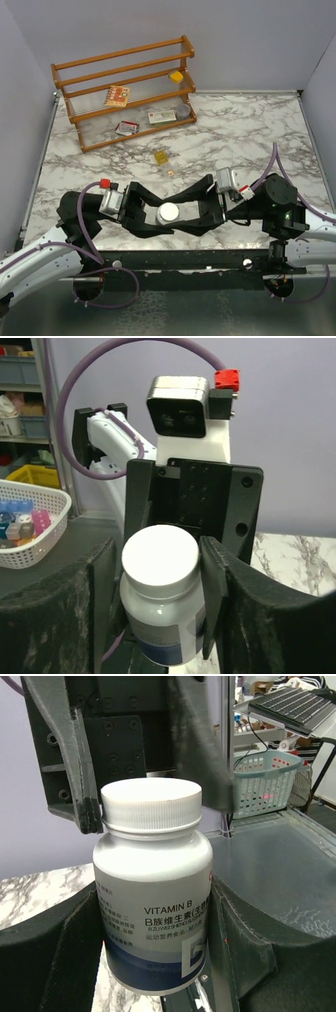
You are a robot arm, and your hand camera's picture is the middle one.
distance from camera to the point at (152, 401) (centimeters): 19
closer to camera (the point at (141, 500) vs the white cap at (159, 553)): white cap at (159, 553)
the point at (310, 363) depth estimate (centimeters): 56
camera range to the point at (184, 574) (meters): 0.13
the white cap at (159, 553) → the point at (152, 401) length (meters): 0.11
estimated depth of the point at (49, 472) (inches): 82
